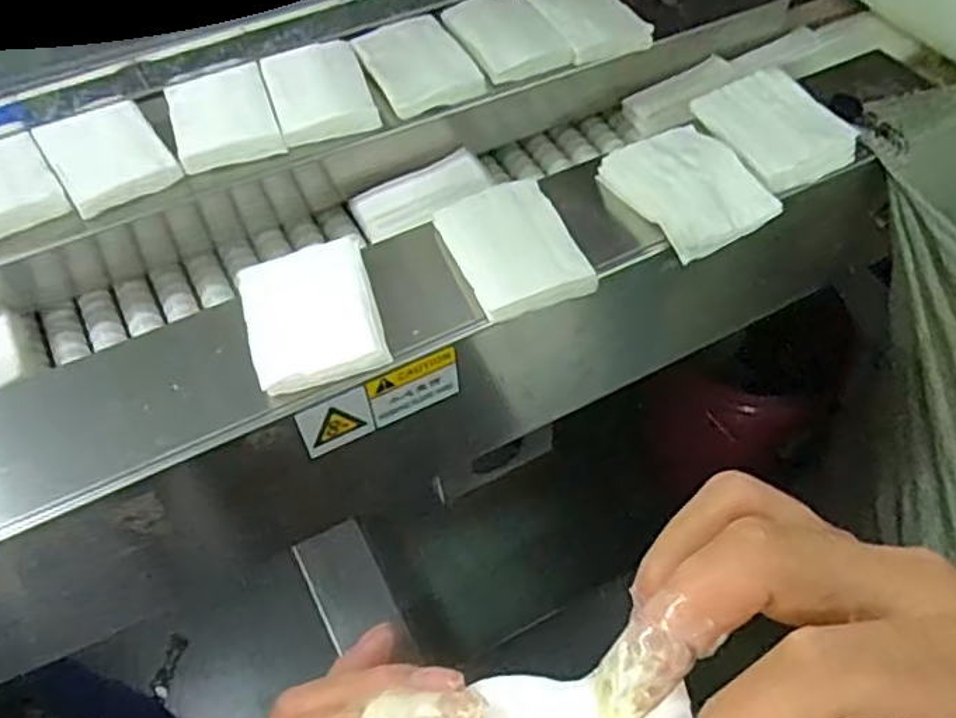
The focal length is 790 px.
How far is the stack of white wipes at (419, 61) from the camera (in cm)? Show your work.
Endpoints: (351, 40), (487, 92)
Actual size ≈ 11.4 cm
Apparent size = √((487 - 351)² + (92 - 40)²) = 146 px
Distance from the camera = focal length × actual size / apparent size = 790 × 11.4 / 146 = 61.7 cm
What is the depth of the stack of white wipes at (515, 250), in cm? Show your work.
Endpoints: (483, 189), (551, 305)
Actual size ≈ 8.5 cm
Apparent size = √((551 - 483)² + (305 - 189)²) = 134 px
Distance from the camera = focal length × actual size / apparent size = 790 × 8.5 / 134 = 50.1 cm
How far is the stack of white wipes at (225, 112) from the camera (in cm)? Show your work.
Endpoints: (172, 132), (272, 106)
Actual size ≈ 7.6 cm
Apparent size = √((272 - 172)² + (132 - 106)²) = 103 px
Distance from the camera = focal length × actual size / apparent size = 790 × 7.6 / 103 = 58.3 cm
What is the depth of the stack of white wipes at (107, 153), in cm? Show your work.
Endpoints: (56, 176), (158, 136)
Actual size ≈ 7.8 cm
Apparent size = √((158 - 56)² + (176 - 136)²) = 110 px
Distance from the camera = focal length × actual size / apparent size = 790 × 7.8 / 110 = 56.0 cm
